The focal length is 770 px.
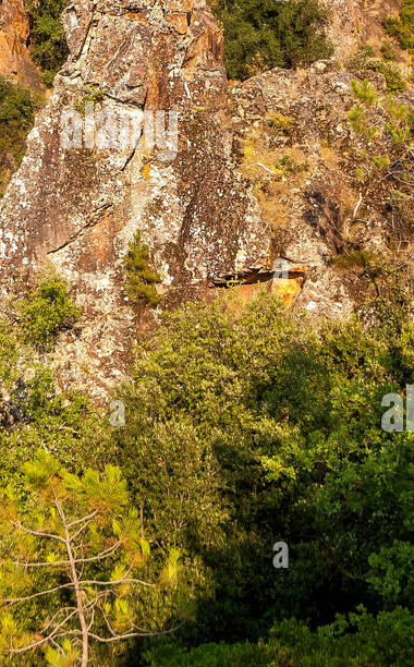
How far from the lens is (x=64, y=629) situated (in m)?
13.8

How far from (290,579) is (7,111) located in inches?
1046

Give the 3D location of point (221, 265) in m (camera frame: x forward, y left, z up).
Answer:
(22.86, -0.42, 2.07)

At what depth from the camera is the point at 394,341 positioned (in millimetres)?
19626

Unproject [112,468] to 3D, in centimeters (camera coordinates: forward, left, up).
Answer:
(1438, 173, -233)

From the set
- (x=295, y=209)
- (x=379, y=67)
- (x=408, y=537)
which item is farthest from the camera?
(x=379, y=67)

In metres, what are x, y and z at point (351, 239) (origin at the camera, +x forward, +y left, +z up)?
(22.90, -4.18, 2.84)

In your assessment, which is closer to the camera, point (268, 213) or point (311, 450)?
point (311, 450)

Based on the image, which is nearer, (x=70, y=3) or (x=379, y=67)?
(x=70, y=3)

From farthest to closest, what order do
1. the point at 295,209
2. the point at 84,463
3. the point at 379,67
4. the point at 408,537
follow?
the point at 379,67 → the point at 295,209 → the point at 84,463 → the point at 408,537

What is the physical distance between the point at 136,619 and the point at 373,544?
14.9 ft

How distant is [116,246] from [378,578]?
12766 millimetres

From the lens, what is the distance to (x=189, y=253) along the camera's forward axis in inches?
919

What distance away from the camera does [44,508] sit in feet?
50.8

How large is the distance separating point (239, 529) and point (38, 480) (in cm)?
421

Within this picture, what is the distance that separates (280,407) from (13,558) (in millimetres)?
6446

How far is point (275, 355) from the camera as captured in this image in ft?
61.3

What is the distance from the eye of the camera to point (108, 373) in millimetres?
22917

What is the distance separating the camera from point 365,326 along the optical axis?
20.8m

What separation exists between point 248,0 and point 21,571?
34.6 meters

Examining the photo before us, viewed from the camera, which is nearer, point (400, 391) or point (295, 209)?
point (400, 391)

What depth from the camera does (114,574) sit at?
13.5m

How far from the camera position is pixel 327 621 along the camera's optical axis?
52.7ft
